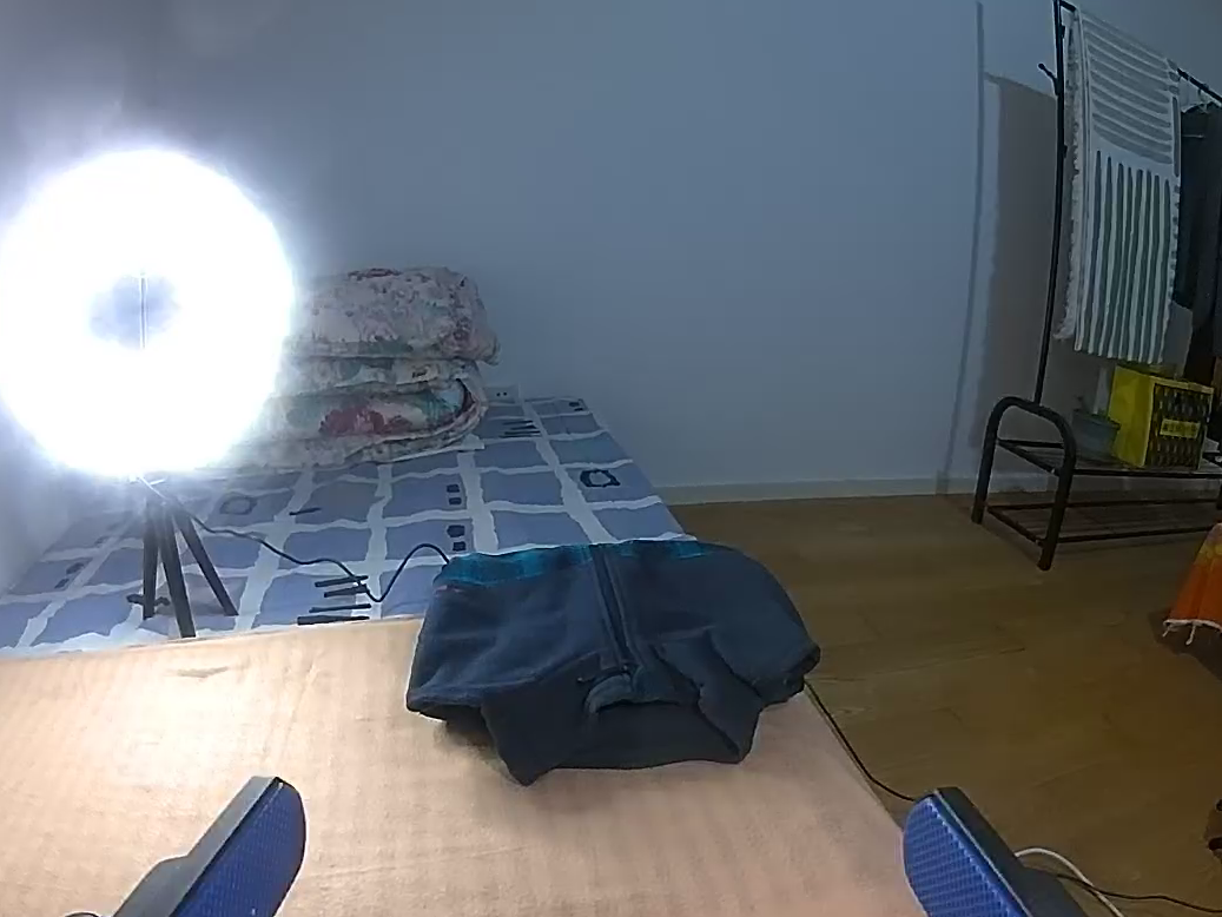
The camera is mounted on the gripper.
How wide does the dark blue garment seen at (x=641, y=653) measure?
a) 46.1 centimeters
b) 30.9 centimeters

b

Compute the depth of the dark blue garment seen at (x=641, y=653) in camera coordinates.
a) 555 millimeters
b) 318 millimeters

a

